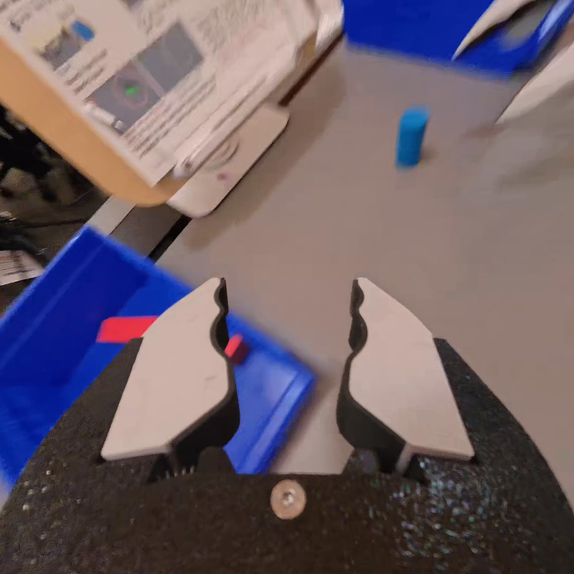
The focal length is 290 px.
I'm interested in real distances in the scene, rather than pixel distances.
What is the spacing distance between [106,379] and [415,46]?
57.3cm

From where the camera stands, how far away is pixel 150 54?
0.956 feet

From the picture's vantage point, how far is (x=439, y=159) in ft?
1.212

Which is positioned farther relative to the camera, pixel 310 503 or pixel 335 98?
pixel 335 98

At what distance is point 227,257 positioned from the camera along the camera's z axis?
0.387 metres

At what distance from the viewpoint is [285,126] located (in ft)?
1.520

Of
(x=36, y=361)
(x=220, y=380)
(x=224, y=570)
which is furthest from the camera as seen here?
(x=36, y=361)

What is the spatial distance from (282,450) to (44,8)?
0.431 m

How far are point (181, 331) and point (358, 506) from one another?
68 millimetres

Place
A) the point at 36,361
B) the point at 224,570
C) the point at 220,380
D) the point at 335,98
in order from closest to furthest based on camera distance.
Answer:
the point at 224,570 < the point at 220,380 < the point at 36,361 < the point at 335,98

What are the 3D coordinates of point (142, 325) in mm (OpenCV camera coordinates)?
(-179, 51, 353)

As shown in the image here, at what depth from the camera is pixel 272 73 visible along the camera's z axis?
0.345 meters

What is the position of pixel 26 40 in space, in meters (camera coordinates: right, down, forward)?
(-0.210, -0.196, 0.246)

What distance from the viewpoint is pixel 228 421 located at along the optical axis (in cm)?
7.1

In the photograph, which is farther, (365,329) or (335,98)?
(335,98)

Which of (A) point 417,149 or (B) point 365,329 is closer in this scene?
(B) point 365,329

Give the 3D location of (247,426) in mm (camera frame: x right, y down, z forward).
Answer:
(-42, 147, 289)

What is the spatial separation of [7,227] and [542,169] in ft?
5.810

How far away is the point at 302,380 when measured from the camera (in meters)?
0.244

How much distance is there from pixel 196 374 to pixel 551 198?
406mm

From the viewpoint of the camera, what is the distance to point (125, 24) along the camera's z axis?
0.277m

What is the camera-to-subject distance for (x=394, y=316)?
9.8 centimetres

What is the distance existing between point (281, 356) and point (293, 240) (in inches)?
7.06
